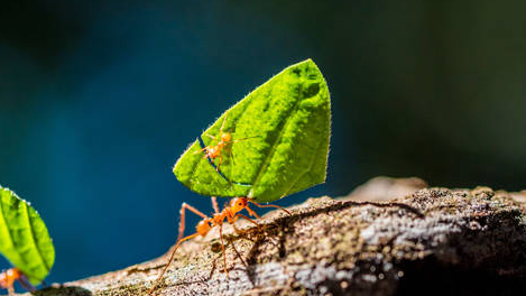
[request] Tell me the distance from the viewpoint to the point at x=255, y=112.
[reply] 70 mm
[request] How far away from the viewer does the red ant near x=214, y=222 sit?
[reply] 77 mm
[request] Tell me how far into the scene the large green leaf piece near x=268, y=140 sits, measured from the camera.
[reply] 72 mm
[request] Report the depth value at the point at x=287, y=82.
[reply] 69 mm
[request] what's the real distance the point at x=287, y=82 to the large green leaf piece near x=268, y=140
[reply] 6 mm
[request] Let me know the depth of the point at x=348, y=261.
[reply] 60 mm
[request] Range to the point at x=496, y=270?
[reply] 63 mm
